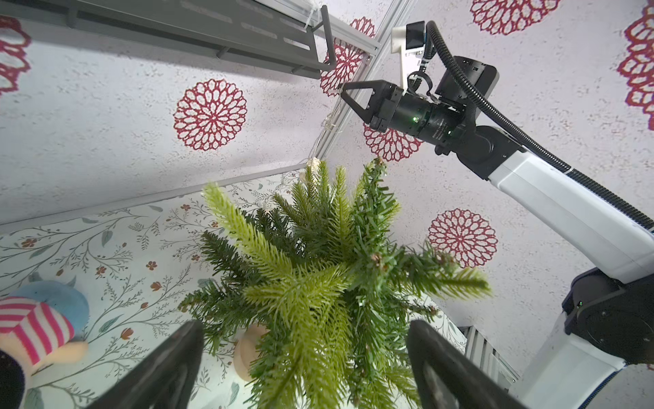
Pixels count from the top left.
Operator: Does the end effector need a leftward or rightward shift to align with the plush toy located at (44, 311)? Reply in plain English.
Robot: My answer: left.
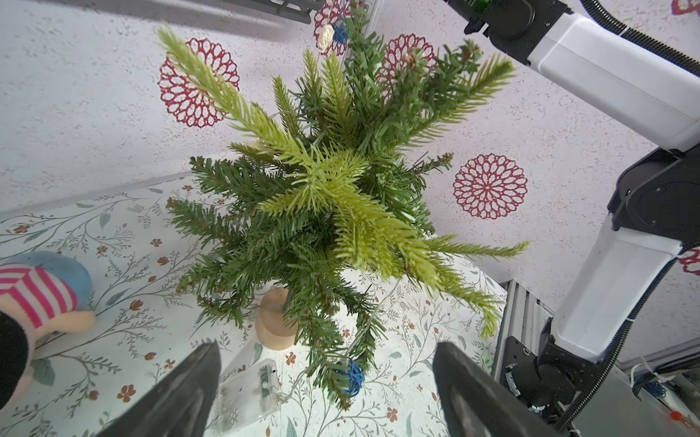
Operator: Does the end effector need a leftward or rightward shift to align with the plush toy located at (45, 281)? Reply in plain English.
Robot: My answer: left.
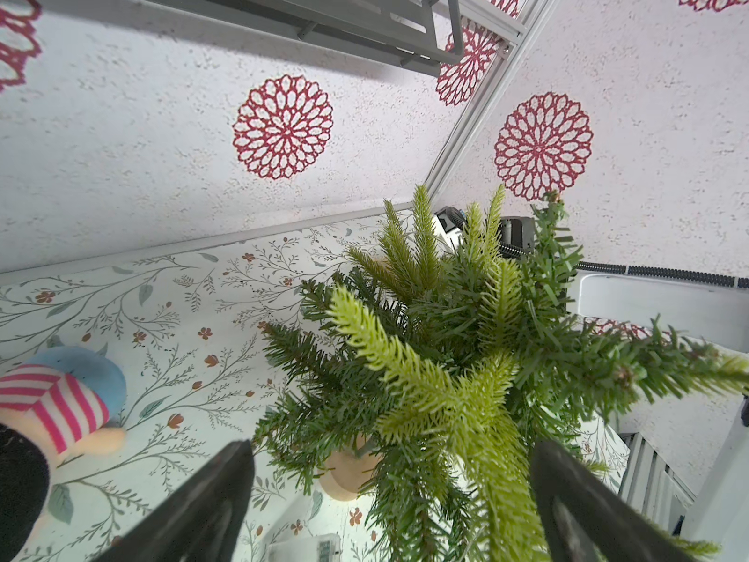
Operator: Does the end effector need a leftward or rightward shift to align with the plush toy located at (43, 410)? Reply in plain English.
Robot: My answer: left.
